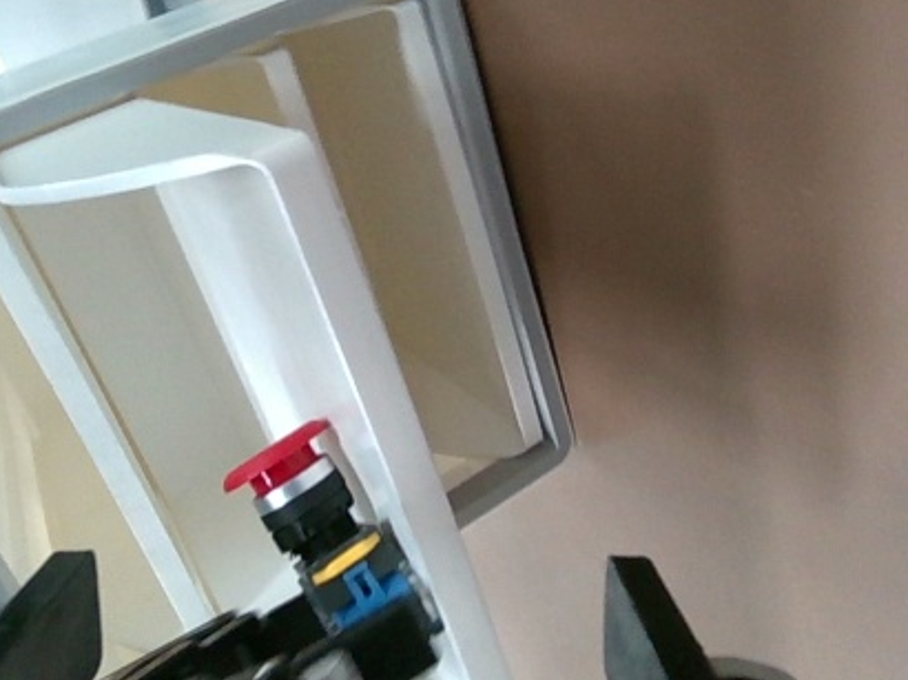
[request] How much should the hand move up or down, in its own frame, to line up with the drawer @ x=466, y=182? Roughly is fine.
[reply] up by 3 inches
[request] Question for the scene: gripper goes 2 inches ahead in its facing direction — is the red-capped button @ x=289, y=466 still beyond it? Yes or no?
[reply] yes
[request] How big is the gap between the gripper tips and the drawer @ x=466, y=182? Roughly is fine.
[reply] 11 inches
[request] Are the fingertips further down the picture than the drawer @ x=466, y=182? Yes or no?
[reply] yes
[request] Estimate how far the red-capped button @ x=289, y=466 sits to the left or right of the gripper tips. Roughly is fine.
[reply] left by 1 inch
